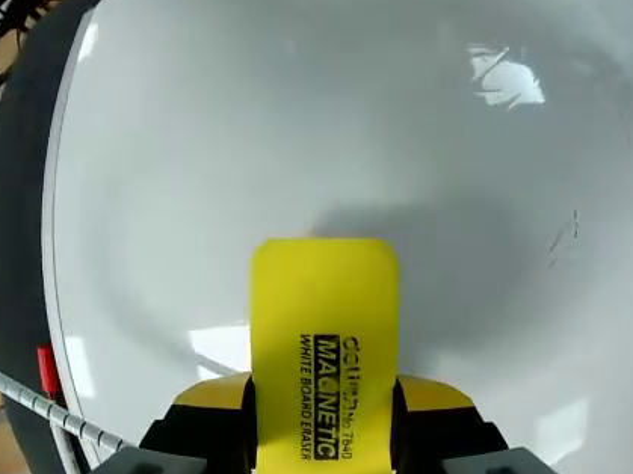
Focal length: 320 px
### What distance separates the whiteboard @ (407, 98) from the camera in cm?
About 16.1 centimeters.

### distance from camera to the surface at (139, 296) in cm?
Close to 16.5 centimeters.

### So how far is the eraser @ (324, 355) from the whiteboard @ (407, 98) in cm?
I'd say 14.1 centimeters.

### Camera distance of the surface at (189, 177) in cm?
About 16.9 centimeters.

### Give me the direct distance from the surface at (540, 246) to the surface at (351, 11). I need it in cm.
I get 18.6 centimeters.

